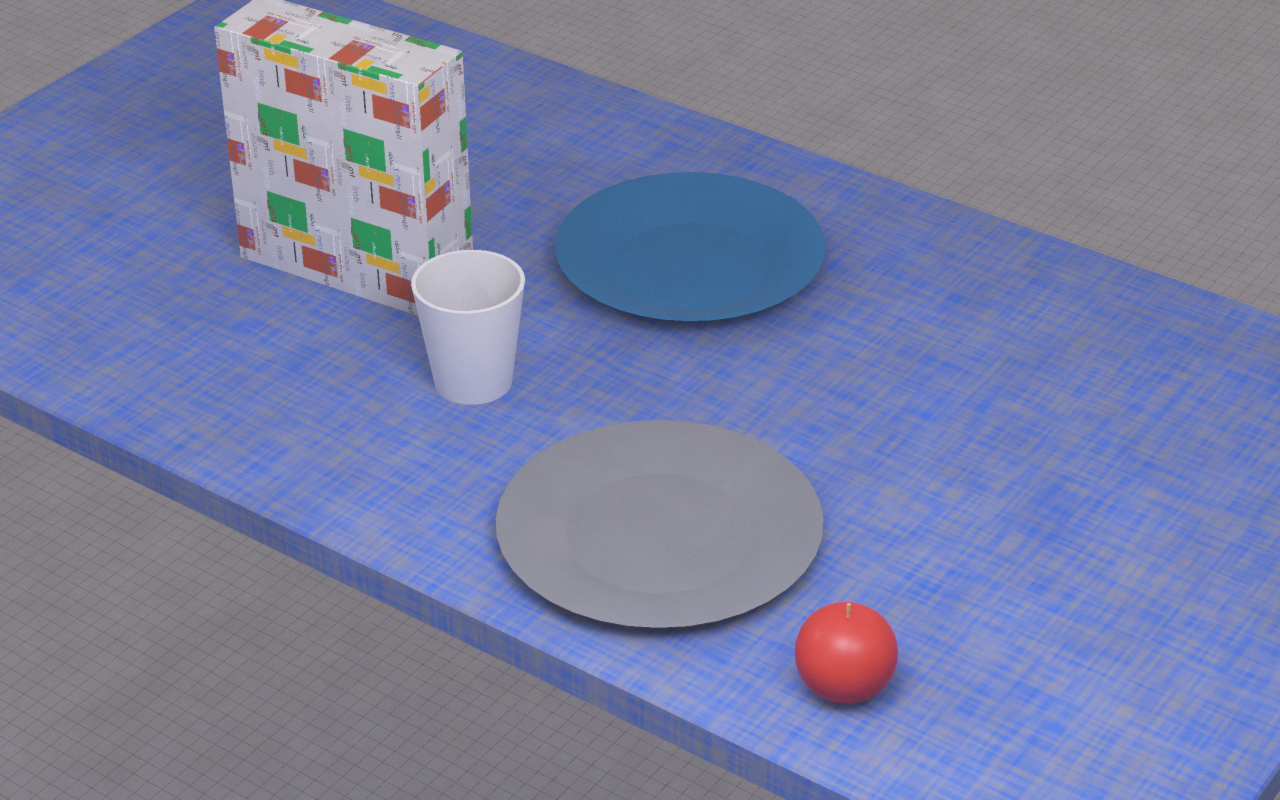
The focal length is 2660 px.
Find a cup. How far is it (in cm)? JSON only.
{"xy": [470, 322], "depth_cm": 185.2}
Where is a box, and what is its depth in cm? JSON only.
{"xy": [343, 148], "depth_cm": 194.1}
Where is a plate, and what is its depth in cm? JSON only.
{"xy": [659, 523], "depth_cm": 179.2}
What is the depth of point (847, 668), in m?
1.619
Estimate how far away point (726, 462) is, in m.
1.835
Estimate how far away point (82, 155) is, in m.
2.186
